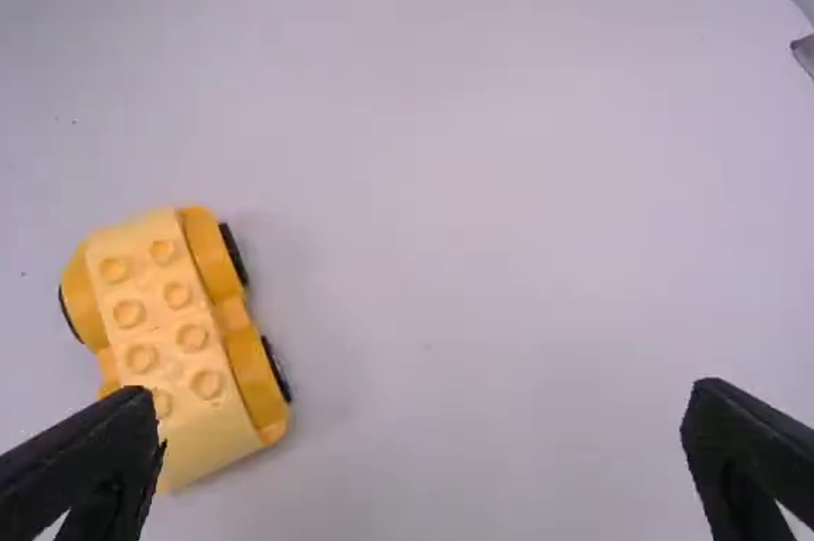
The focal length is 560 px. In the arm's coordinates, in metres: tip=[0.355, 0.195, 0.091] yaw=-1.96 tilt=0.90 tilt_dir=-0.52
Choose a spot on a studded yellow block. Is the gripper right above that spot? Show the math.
Studded yellow block: at (152, 288)
Where the gripper would land: (374, 443)
Offset right in the image ~ -0.078 m
Offset up in the image ~ 0.046 m
Image right, in the arm's axes = (cos(yaw), sin(yaw)) = (cos(-1.96), sin(-1.96)) = (-0.379, -0.925)
Image up, in the arm's axes = (-sin(yaw), cos(yaw)) = (0.925, -0.379)
Move = offset right * image right + offset up * image up = -0.078 * (-0.379, -0.925) + 0.046 * (0.925, -0.379) = (0.072, 0.055) m
Goal = tip + move = (0.355, 0.195) + (0.072, 0.055) = (0.427, 0.250) m
Distance to move = sqrt(0.072**2 + 0.055**2) = 0.091 m
Lined up (within 0.02 m)? 0.091 >= 0.02, so no
